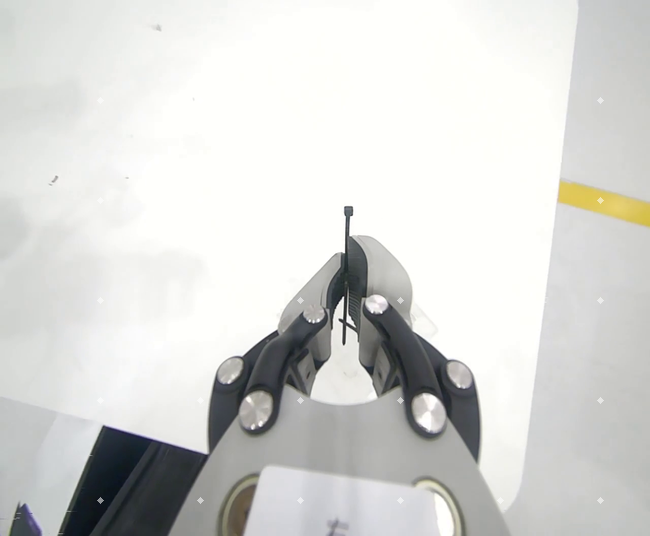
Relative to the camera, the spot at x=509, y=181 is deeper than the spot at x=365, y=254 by 138 millimeters.
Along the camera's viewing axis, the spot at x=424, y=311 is 223 millimeters out.
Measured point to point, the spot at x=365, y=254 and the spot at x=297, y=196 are 159 millimeters apart.
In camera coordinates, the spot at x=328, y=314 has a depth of 88 millimeters.
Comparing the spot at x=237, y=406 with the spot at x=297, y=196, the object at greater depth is the spot at x=297, y=196.
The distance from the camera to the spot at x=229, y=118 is 252 millimeters.
